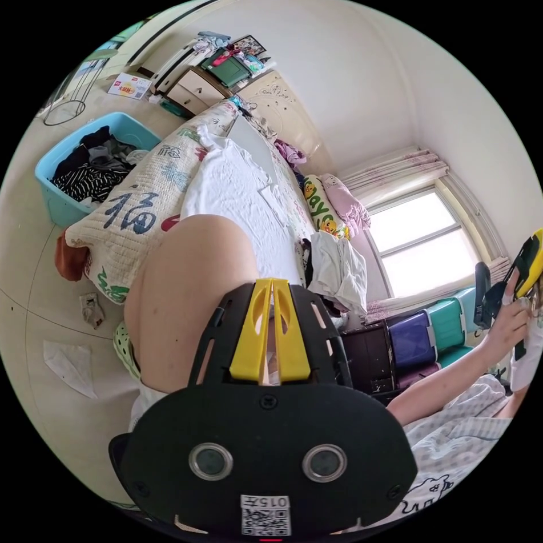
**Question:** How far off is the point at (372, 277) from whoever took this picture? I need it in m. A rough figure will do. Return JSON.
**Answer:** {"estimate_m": 2.22}

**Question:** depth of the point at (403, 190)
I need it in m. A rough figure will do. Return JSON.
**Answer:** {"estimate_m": 2.27}

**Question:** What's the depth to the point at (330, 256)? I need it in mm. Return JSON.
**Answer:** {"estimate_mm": 1029}

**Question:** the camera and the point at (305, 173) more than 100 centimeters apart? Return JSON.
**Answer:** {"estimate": true}

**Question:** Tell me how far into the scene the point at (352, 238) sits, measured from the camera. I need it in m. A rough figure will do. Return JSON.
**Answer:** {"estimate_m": 2.52}

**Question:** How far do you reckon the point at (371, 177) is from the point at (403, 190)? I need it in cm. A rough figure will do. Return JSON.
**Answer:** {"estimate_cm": 69}

